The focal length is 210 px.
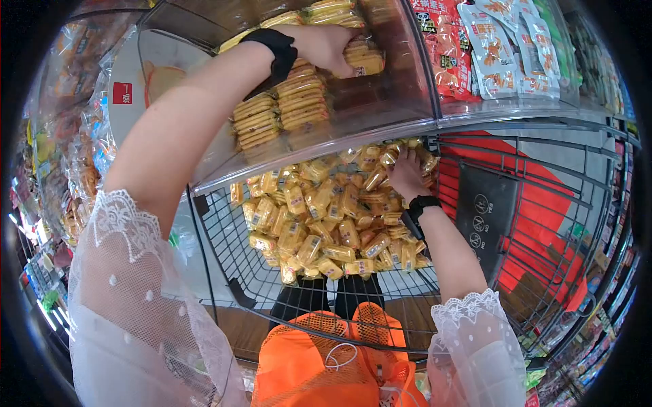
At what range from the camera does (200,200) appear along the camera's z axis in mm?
366

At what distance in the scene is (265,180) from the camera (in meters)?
0.479

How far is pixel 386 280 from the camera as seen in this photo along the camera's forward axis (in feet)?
3.242

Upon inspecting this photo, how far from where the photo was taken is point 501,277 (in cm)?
29.2

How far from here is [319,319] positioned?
1.435 ft

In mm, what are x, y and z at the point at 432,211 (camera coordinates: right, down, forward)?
(176, 15, 324)

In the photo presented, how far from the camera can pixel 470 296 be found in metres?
0.192

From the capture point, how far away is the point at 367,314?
0.442 meters

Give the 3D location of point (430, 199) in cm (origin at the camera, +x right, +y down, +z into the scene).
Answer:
(17.7, -0.6, 33.4)

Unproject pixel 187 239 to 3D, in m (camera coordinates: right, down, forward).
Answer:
(-0.670, 0.175, 0.816)

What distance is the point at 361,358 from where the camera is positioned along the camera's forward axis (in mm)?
291

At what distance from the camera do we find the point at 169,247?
74.8 centimetres
